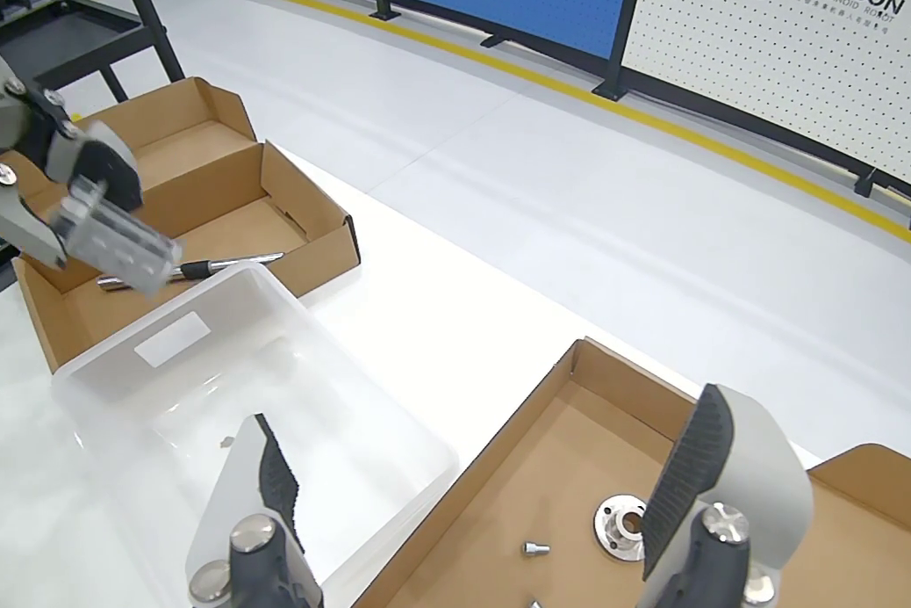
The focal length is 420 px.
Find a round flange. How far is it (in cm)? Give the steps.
Location: (614, 523)
Edges: (617, 560), (619, 494)
Size in pixels = √((619 − 617)² + (560 − 494)²) = 66 px
Real size ≈ 5.2 cm
Depth = focal length × real size ÷ size in pixels = 420 × 5.2 ÷ 66 = 33.1 cm
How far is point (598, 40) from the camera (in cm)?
148.5
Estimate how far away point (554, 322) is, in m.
0.464
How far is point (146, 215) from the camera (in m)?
0.498
